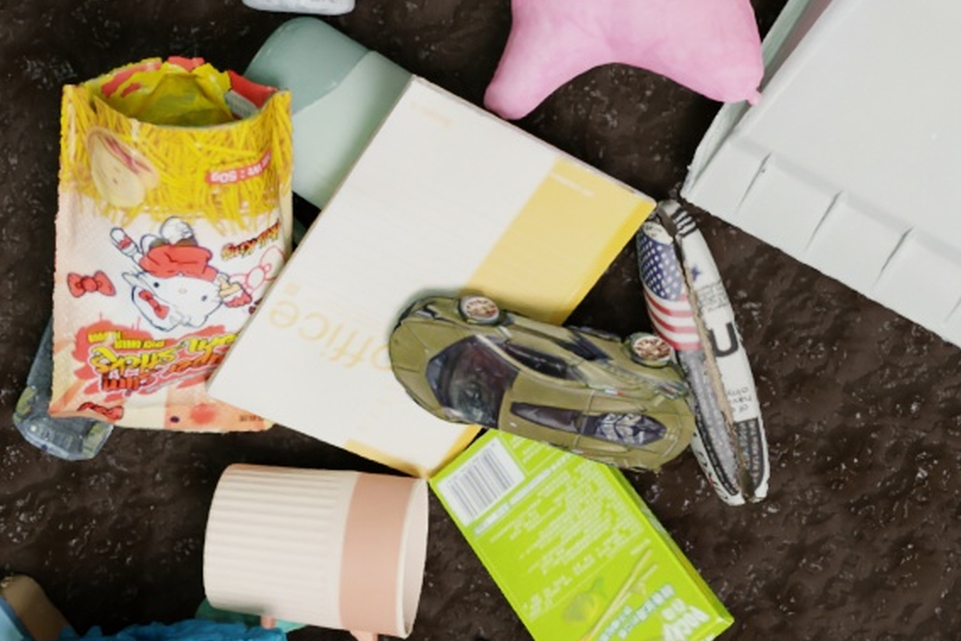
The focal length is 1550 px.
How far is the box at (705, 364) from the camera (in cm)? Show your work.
Opposite edges: (659, 203), (757, 501)
Real size ≈ 16.2 cm
Size in the image = √((757 - 659)² + (501 - 203)²) = 314 px
Depth = focal length · real size / size in the image = 1550 · 16.2 / 314 = 80.0 cm
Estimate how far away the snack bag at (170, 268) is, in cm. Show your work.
Opposite edges: (182, 57), (165, 430)
Real size ≈ 18.8 cm
Size in the image = √((182 - 165)² + (430 - 57)²) = 373 px
Depth = focal length · real size / size in the image = 1550 · 18.8 / 373 = 78.1 cm
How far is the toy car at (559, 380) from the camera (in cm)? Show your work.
Opposite edges: (388, 347), (694, 417)
Real size ≈ 15.6 cm
Size in the image = √((694 - 388)² + (417 - 347)²) = 314 px
Depth = focal length · real size / size in the image = 1550 · 15.6 / 314 = 77.0 cm
